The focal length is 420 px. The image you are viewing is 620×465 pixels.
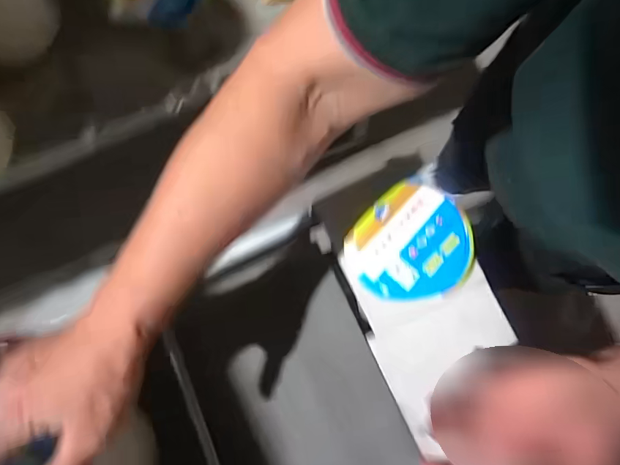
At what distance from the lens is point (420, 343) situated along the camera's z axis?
432mm

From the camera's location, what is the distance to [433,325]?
1.422ft

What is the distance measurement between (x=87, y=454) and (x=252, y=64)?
9.94 inches

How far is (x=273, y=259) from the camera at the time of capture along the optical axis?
1.514ft

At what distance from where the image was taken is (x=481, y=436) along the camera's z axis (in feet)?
0.961

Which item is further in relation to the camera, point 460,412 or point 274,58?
point 460,412

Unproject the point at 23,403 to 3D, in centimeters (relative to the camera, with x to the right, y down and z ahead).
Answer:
(-17.4, 10.4, 27.5)

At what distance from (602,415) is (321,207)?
30.2cm

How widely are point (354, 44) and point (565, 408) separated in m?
0.273

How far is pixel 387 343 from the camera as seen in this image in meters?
0.434

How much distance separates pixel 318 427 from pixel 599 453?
235 mm

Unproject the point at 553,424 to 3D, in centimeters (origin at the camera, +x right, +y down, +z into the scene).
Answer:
(16.6, 13.1, 27.8)

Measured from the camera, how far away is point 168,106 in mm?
641

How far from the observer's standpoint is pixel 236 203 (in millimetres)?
278

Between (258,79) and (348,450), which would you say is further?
(348,450)

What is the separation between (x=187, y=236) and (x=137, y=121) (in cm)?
43.5

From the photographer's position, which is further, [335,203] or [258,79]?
[335,203]

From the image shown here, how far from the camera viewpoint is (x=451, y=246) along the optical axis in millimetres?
418

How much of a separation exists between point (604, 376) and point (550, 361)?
0.035m

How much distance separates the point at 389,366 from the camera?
0.429 metres

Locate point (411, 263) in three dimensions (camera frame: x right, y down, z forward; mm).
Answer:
(102, 32, 420)

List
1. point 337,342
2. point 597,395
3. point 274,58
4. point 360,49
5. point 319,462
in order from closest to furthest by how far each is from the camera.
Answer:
1. point 360,49
2. point 274,58
3. point 597,395
4. point 319,462
5. point 337,342

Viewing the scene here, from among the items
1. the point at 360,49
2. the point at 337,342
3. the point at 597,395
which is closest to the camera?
the point at 360,49
